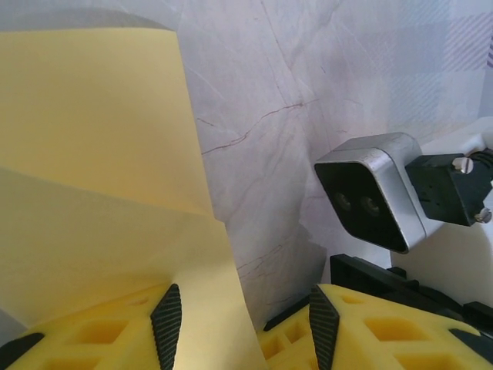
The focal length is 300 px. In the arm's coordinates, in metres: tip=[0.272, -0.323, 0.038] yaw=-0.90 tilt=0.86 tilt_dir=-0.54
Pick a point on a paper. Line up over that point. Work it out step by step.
Paper: at (106, 219)
Going straight down, the gripper lands at: (203, 280)
Offset right in the image ~ -0.031 m
Offset up in the image ~ 0.028 m
Image right, in the arm's axes = (cos(yaw), sin(yaw)) = (cos(-0.90), sin(-0.90)) = (0.622, -0.783)
Image up, in the arm's axes = (-sin(yaw), cos(yaw)) = (0.783, 0.622)
Move = offset right * image right + offset up * image up = -0.031 * (0.622, -0.783) + 0.028 * (0.783, 0.622) = (0.003, 0.042) m
Target = tip + move = (0.272, -0.323) + (0.003, 0.042) = (0.275, -0.281) m
Distance to move = sqrt(0.003**2 + 0.042**2) = 0.042 m
Lined up before moving (within 0.02 m)? 0.042 >= 0.02, so no
